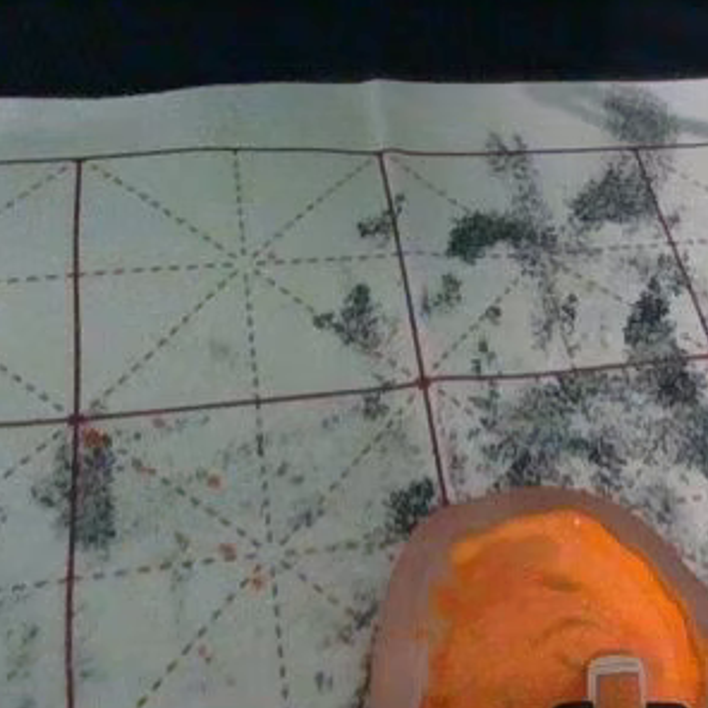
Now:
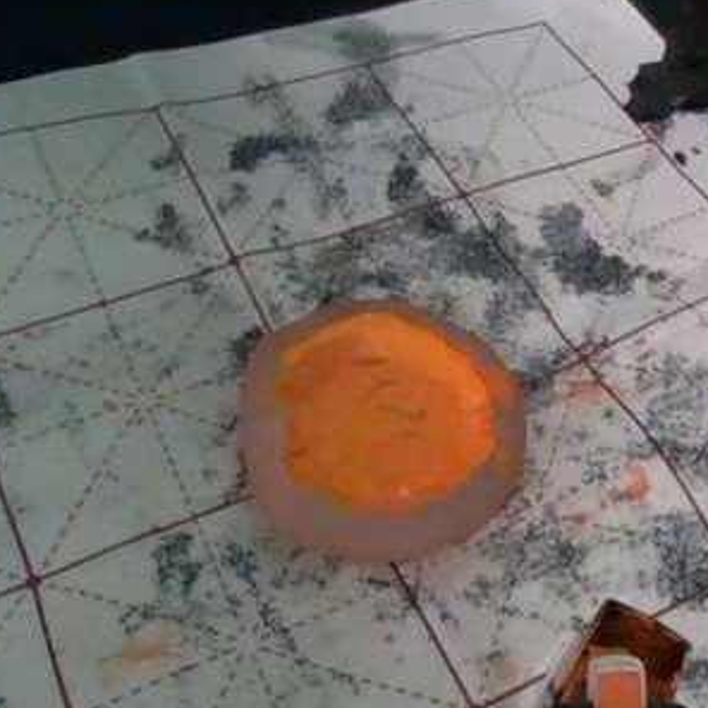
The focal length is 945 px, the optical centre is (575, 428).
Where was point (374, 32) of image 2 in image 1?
[653, 108]
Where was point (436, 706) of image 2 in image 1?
out of view
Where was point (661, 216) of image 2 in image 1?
out of view
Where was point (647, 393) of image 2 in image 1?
out of view
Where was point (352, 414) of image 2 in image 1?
[520, 661]
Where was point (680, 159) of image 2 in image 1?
out of view
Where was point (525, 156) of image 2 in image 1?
out of view
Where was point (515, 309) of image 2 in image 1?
out of view
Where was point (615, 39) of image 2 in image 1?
out of view
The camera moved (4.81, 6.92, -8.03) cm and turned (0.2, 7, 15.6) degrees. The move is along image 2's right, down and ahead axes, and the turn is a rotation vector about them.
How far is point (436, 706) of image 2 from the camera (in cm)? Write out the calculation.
In image 1: out of view, so can't triangulate
Estimated depth ~ 27.5 cm
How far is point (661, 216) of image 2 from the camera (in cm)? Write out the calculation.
In image 1: out of view, so can't triangulate
Estimated depth ~ 40.8 cm
